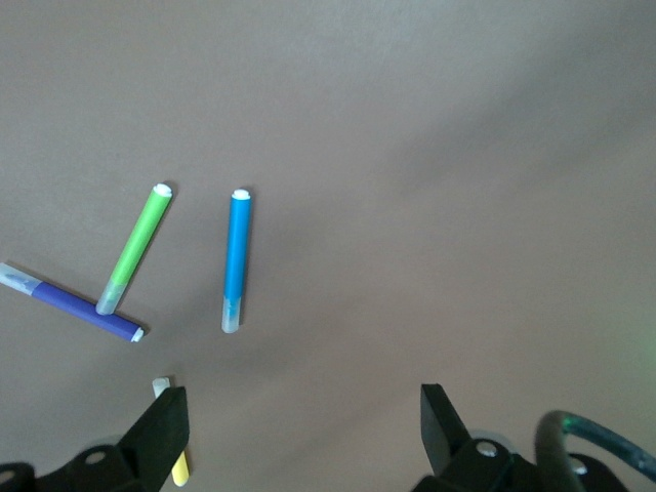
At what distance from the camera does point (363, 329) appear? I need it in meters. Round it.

It's roughly 0.39 m from the lens.

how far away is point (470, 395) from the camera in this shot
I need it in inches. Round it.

Roughly 17 in.

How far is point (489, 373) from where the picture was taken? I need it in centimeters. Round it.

Approximately 41 cm.

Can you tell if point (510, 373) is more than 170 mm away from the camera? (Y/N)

Y

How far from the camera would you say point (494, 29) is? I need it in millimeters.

About 308 mm from the camera.

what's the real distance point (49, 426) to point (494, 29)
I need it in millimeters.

553 mm

